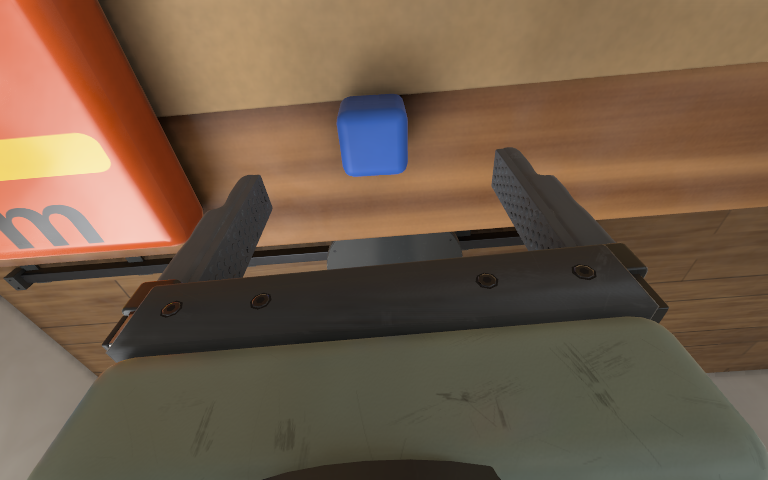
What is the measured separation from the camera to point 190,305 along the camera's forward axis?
0.246ft

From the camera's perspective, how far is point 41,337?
151.1 cm

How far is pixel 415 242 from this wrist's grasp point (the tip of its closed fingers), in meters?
0.79

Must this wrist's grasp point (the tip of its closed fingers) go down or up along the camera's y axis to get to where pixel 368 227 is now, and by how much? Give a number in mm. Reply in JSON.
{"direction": "down", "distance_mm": 20}

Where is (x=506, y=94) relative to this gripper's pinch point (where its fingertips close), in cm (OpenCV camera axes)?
(7.1, -5.2, 2.2)

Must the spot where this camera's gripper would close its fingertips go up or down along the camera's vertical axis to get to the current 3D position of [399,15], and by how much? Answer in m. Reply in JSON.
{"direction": "up", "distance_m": 0.077}

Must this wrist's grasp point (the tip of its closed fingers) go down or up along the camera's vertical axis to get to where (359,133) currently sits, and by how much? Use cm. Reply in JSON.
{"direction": "up", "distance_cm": 2.2}

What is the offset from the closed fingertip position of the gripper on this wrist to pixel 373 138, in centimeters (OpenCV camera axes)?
(-0.2, -2.0, 0.0)

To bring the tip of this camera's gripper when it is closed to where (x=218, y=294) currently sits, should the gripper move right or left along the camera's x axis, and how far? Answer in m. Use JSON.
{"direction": "left", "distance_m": 0.036}

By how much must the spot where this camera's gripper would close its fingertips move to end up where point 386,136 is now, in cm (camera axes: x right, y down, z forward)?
(0.4, -2.1, -0.1)

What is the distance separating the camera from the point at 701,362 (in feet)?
6.07

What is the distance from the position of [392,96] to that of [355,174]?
0.147 feet

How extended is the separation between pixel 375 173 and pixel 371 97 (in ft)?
0.13

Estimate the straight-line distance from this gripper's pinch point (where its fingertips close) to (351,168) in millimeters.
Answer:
19

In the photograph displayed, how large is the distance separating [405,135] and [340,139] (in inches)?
1.27

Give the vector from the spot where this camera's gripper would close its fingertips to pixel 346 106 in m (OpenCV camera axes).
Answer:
(-0.016, -0.037, 0.002)

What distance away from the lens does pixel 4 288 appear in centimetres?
134.7

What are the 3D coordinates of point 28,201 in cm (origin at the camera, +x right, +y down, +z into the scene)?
(-18.8, -2.0, 17.4)

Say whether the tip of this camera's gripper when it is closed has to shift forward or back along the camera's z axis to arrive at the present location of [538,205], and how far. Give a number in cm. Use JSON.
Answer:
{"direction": "back", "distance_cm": 4.7}

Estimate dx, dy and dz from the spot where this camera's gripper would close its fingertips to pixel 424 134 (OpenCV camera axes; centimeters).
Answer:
(2.7, -3.4, 3.5)
